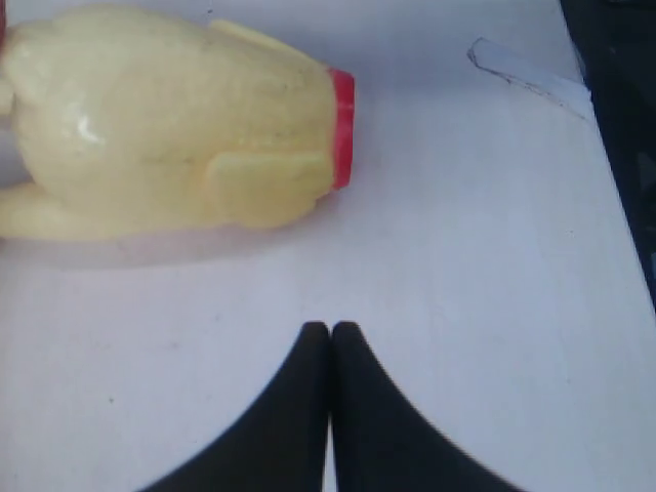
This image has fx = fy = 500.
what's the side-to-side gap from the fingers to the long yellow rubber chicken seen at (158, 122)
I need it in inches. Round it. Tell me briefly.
I'd say 2 inches to the left.
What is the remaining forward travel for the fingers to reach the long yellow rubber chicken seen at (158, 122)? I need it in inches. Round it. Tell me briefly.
The long yellow rubber chicken seen at (158, 122) is 3 inches ahead.
